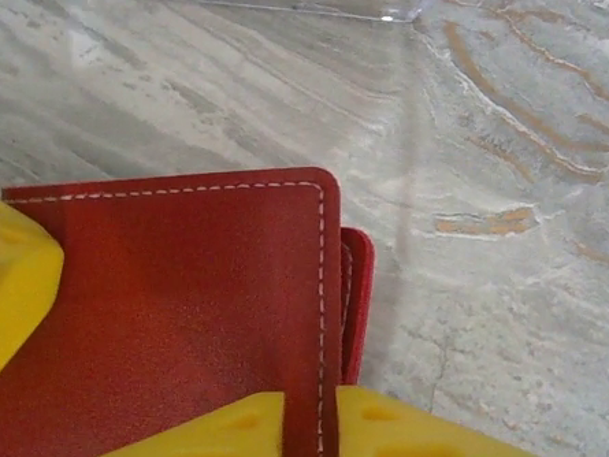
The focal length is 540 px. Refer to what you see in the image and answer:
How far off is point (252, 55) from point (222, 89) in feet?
0.04

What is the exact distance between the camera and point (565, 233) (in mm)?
126

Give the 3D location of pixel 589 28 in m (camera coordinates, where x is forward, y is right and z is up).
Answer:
(0.132, 0.071, 0.050)

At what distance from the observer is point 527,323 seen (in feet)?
0.41

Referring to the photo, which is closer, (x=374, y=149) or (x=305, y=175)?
(x=305, y=175)

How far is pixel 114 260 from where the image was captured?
107mm

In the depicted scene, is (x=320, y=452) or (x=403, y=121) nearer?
(x=320, y=452)

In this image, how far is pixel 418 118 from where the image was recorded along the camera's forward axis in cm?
12.7

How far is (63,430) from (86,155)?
0.06 m

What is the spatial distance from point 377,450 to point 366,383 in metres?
0.05

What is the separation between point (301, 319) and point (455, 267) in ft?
0.14

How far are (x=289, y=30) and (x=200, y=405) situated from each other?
0.09m

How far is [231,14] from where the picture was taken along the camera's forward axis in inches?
5.04

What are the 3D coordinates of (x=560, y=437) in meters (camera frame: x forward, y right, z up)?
(0.121, 0.058, -0.047)

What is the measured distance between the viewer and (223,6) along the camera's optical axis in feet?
0.42

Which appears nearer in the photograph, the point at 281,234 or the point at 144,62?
the point at 281,234

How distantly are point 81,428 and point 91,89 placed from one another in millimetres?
75

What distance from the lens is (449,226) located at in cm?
12.5

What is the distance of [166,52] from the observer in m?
0.13

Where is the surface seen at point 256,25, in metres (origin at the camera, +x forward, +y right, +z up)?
(0.128, -0.012, 0.049)

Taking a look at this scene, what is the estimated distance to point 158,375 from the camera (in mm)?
103
